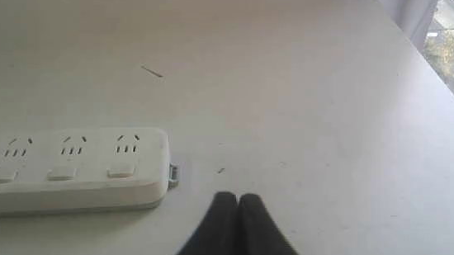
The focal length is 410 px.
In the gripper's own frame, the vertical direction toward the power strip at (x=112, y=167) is down.
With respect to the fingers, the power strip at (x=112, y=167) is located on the left.
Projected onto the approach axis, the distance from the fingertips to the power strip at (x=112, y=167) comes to 0.157 m.
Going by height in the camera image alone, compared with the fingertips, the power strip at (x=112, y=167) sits higher.
